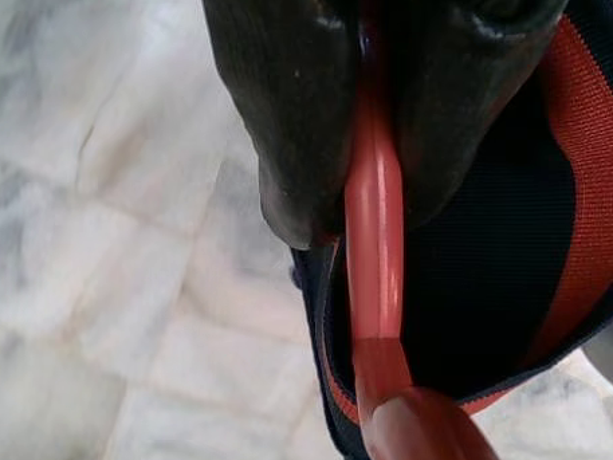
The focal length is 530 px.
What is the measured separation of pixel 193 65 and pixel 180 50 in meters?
0.03

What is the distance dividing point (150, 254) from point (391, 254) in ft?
2.61

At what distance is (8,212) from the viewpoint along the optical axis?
836 mm

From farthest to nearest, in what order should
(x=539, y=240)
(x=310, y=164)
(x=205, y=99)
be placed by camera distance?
(x=205, y=99) > (x=539, y=240) > (x=310, y=164)

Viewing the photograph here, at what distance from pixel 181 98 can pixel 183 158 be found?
8.6 centimetres

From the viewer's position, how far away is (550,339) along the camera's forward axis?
10.8cm

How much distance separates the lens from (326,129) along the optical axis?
0.202ft

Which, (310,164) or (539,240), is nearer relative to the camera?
(310,164)

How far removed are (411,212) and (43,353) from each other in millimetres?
937

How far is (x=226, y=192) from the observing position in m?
0.80

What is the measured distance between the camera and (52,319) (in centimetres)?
86.1

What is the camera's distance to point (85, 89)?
792 millimetres

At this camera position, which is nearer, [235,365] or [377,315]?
[377,315]

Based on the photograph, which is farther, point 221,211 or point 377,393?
point 221,211

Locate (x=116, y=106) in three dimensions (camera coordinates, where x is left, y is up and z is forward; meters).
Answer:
(0.280, 0.181, 0.791)

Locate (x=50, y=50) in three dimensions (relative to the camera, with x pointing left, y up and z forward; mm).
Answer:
(374, 262, 788)

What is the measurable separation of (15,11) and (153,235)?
377 millimetres

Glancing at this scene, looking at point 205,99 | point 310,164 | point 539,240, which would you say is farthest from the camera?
point 205,99

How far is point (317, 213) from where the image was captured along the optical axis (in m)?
0.08

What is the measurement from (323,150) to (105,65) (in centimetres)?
80.8

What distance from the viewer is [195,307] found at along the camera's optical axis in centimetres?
83.9

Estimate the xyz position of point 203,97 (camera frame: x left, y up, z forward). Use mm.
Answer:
(149, 191, 777)

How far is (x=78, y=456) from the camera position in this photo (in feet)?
2.97
